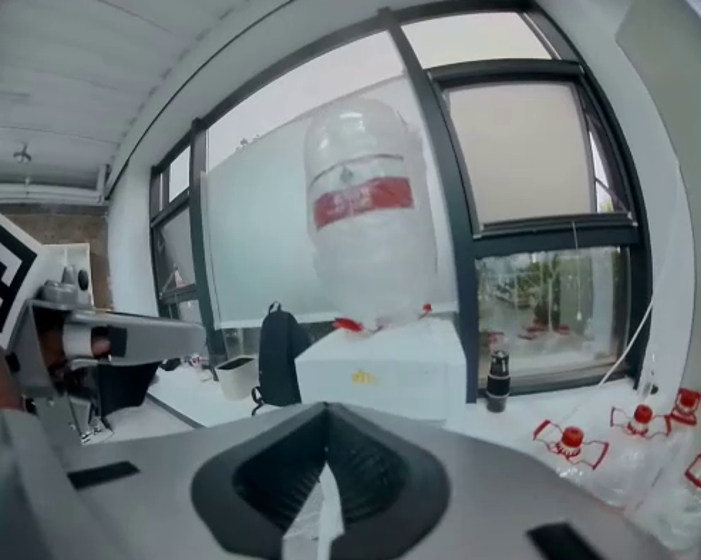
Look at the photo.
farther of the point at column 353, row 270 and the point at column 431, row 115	The point at column 431, row 115.
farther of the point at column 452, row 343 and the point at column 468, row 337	The point at column 468, row 337.
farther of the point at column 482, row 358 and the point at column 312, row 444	The point at column 482, row 358.
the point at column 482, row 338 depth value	35.4 inches.
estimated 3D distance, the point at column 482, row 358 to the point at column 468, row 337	7.6 inches.
